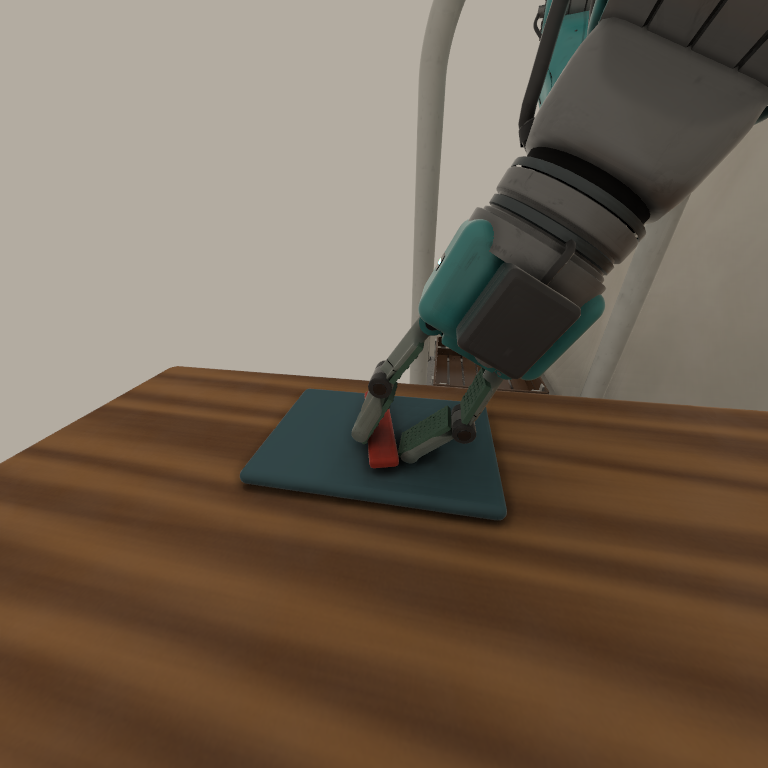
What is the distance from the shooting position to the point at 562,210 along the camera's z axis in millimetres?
105

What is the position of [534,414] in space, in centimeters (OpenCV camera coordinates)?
(14.0, 2.8, 27.3)

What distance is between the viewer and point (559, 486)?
20.2cm

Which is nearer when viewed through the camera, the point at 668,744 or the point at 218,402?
the point at 668,744

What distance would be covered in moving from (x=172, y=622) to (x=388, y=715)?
0.106m

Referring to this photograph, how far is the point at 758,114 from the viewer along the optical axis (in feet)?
0.290

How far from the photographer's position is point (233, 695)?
117 millimetres

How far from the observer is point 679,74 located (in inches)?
3.55

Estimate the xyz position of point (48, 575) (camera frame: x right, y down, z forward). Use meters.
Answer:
(-0.180, 0.103, 0.157)

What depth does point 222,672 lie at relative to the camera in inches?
4.83

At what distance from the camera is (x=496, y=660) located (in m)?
0.124

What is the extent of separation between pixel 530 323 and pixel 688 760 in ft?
0.528

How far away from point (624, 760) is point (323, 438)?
20.4 cm

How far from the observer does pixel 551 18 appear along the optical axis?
0.353ft

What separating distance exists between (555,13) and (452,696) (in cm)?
26.0

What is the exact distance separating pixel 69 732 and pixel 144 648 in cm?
2.7

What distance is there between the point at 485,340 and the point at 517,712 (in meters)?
0.143

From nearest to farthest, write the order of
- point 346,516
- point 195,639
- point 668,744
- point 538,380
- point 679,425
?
point 668,744, point 195,639, point 346,516, point 679,425, point 538,380

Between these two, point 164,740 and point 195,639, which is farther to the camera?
point 195,639

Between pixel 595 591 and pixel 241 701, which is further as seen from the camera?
pixel 595 591

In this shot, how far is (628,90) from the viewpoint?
0.301ft

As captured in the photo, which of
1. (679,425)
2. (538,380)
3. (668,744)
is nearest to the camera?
(668,744)

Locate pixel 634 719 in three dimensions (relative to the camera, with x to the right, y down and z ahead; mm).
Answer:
(94, 125, 109)
